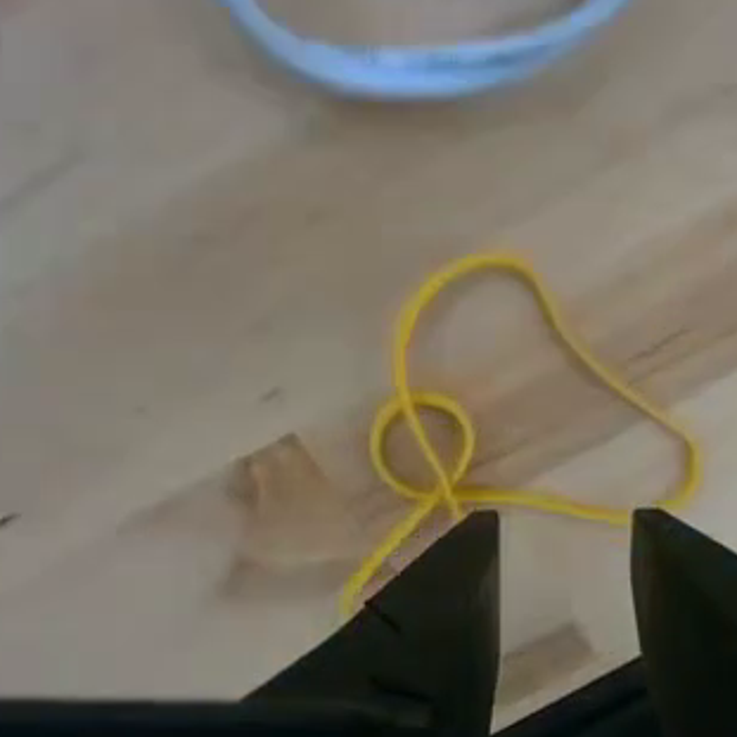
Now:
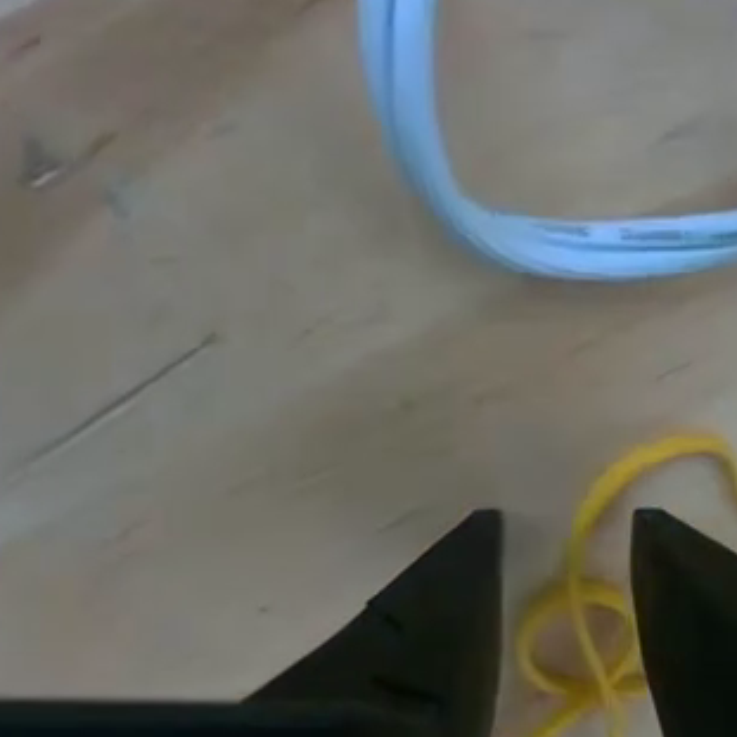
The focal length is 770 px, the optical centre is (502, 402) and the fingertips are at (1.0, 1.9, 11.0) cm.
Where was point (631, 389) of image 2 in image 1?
[435, 210]
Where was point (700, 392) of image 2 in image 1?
[496, 214]
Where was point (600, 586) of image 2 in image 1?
[429, 395]
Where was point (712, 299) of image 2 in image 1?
[497, 125]
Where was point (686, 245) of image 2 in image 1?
[471, 66]
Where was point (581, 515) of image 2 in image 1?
[400, 326]
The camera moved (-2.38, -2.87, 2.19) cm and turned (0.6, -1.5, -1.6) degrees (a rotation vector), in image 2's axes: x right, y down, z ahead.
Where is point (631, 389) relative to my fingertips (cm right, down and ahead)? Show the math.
In image 1: (435, 210)
Lens distortion: small
Corrected for the turn = (435, 210) rotated by (-0.6, 1.5, 1.6) degrees = (461, 217)
Shift in y = 217 − 389 = -172 px
Pixels from centre = 217 − 402 = -185 px
Depth = (focal length × move down − pixels from centre × move ahead) / shift = (770 × (-2.87) − (-185) × 2.19) / (-172) = (-2209.9 − (-405.15)) / (-172) = -1804.75 / (-172) = 10.5 cm
Right of the camera = (x − centre x) × depth / focal length = (631 − 502) × 10.5 / 770 = 1.8 cm
Down from the camera = (y − centre y) × depth / focal length = (389 − 402) × 10.5 / 770 = -0.2 cm
Offset = (right, down, depth) − fingertips = (1.8, -0.2, 10.5) − (1.0, 1.9, 11.0) = (0.8, -2.1, -0.5) cm
If I closed now, would that point be between the fingertips? no
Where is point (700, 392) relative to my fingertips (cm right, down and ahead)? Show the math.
In image 1: (496, 214)
Lens distortion: small
Corrected for the turn = (496, 214) rotated by (-0.6, 1.5, 1.6) degrees = (521, 223)
Shift in x = 521 − 700 = -179 px
Pixels from centre = 521 − 502 = 19 px
Depth = (focal length × move right − pixels from centre × move ahead) / shift = (770 × (-2.38) − 19 × 2.19) / (-179) = (-1832.6 − 41.61) / (-179) = -1874.21 / (-179) = 10.5 cm
Right of the camera = (x − centre x) × depth / focal length = (700 − 502) × 10.5 / 770 = 2.7 cm
Down from the camera = (y − centre y) × depth / focal length = (392 − 402) × 10.5 / 770 = -0.1 cm
Offset = (right, down, depth) − fingertips = (2.7, -0.1, 10.5) − (1.0, 1.9, 11.0) = (1.7, -2.0, -0.5) cm
If I closed now, would that point be between the fingertips? no
